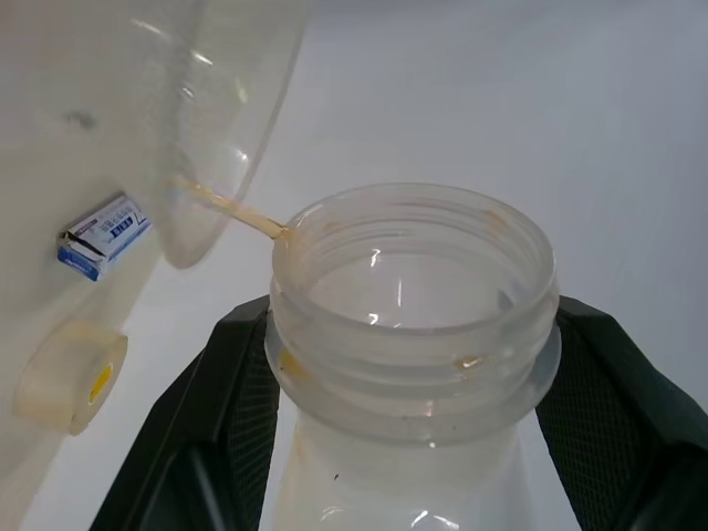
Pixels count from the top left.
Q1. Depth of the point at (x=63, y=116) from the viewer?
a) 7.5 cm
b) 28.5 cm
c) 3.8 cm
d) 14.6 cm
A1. b

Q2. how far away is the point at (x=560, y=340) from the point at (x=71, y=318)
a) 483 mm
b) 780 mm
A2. a

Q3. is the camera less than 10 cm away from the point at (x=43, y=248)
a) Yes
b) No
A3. b

